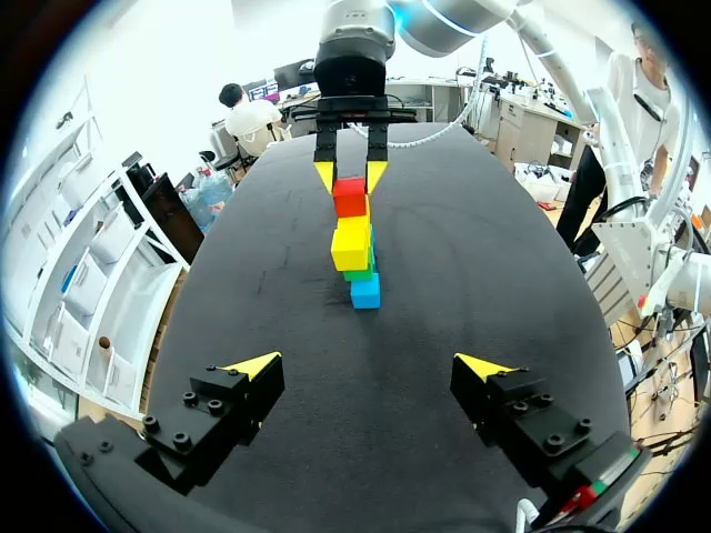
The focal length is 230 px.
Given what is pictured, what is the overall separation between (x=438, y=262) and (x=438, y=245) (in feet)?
0.102

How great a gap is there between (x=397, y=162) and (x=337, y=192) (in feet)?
1.107

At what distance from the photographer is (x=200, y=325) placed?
0.896 feet

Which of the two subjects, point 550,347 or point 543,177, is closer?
point 550,347

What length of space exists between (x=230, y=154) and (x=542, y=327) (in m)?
2.717

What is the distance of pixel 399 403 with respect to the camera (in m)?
0.198

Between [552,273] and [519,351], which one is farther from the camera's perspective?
[552,273]

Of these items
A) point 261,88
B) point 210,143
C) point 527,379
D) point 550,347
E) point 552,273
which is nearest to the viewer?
point 527,379

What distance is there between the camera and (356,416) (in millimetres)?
194

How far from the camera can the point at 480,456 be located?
0.149 metres

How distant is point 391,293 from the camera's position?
27.9 centimetres

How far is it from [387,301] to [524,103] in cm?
208.2

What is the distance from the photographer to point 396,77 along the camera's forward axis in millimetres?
1924

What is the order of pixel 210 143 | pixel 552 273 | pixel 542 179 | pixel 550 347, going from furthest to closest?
1. pixel 210 143
2. pixel 542 179
3. pixel 552 273
4. pixel 550 347

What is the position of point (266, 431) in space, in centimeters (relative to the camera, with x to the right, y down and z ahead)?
(-10.4, 16.6, 18.5)

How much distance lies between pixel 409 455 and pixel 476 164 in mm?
563

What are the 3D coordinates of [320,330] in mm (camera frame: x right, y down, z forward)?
(-52, 67, 258)

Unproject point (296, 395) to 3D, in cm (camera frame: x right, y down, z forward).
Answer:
(-7.3, 12.9, 21.0)

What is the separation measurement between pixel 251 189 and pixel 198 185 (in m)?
1.736

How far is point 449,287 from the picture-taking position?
0.902ft

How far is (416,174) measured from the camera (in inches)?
17.64

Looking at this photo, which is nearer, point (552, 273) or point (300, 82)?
point (552, 273)

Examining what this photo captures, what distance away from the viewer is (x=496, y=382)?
0.065 m
